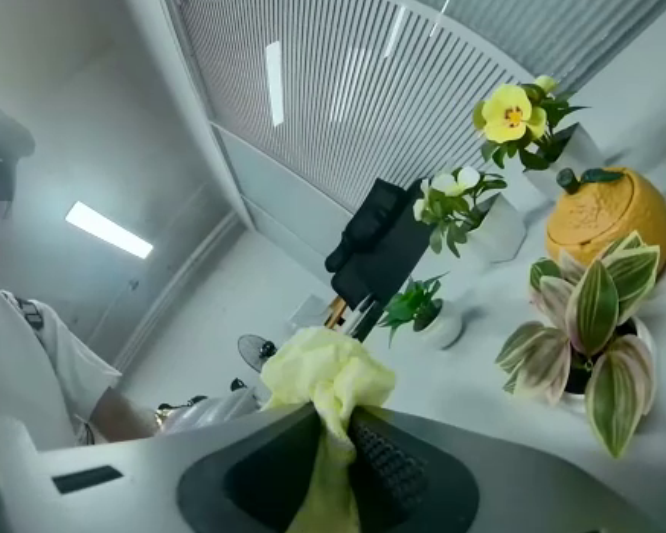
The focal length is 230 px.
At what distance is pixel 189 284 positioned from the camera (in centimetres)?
333.3

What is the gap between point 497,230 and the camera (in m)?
0.251

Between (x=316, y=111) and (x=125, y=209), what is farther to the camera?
(x=125, y=209)

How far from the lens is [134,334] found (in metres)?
2.889

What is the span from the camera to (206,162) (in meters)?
2.418

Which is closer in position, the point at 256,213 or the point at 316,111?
the point at 316,111

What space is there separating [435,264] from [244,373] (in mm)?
3342

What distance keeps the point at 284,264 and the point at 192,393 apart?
2475 millimetres

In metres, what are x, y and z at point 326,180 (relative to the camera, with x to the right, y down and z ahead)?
(-0.035, -0.508, 1.327)

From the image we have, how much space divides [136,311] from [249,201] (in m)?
2.519

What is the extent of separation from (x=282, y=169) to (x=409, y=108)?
106.6cm

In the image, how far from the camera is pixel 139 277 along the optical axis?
267.5cm

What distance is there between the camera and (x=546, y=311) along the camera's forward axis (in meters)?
0.089

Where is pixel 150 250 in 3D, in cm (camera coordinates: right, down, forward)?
(-218.4, -23.7, 234.5)

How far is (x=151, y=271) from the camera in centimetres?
282.3

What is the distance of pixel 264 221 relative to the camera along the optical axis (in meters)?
2.947

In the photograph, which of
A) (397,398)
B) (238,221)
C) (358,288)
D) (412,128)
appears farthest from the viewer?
(238,221)

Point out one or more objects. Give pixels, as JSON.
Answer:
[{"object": "orange pot", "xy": [608, 218]}, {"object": "crumpled yellow cloth", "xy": [323, 375]}]
